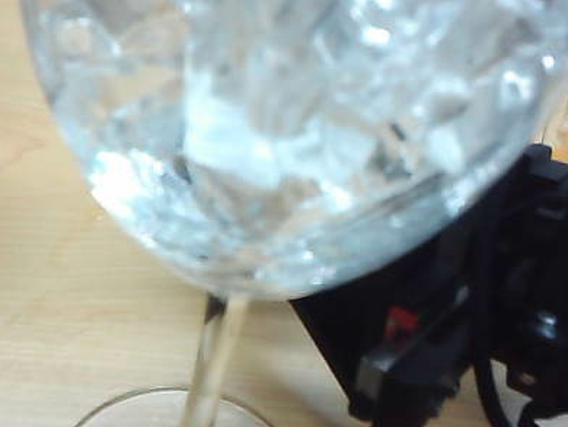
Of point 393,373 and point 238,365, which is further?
point 238,365

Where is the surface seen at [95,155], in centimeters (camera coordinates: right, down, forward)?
(-2.5, -0.8, 8.7)

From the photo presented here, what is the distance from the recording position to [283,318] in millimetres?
245

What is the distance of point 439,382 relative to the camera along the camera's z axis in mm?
151

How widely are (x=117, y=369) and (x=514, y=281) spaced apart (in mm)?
124

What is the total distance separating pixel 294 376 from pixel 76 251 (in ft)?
0.31

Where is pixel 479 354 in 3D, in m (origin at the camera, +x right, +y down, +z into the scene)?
(0.051, 0.037, 0.174)

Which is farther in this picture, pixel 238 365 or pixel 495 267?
pixel 238 365

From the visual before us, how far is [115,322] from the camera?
22.5 centimetres

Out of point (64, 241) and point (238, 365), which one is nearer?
point (238, 365)

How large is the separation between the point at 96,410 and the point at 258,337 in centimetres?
6.3

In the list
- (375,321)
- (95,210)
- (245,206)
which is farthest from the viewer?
(95,210)

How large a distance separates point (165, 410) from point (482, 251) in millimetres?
105

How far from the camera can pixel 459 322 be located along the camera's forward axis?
0.573 feet

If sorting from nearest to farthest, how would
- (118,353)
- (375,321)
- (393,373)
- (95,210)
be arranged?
1. (393,373)
2. (375,321)
3. (118,353)
4. (95,210)

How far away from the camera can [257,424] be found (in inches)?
8.06

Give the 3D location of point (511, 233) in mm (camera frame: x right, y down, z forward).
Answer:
(65, 6, 191)

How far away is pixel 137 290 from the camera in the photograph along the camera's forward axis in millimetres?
240

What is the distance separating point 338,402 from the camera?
0.722 feet

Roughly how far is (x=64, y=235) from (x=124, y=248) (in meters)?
0.02

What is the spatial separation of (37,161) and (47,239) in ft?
0.17

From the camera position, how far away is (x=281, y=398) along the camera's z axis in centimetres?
21.6

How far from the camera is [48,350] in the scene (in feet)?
0.69
